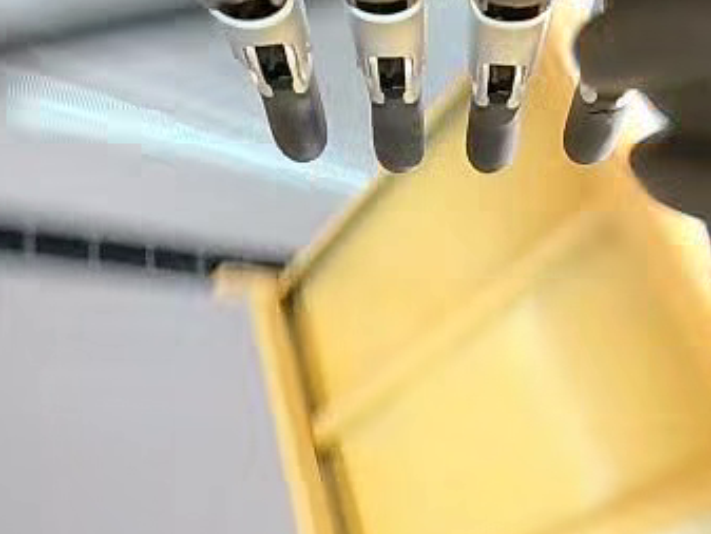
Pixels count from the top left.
depth order pixel (705, 172) vs pixel (268, 81) - farther: pixel (268, 81)
distance camera to pixel (633, 136): 15 cm
camera-to-pixel (370, 58) distance: 14 cm
pixel (279, 93) range from camera: 15 cm
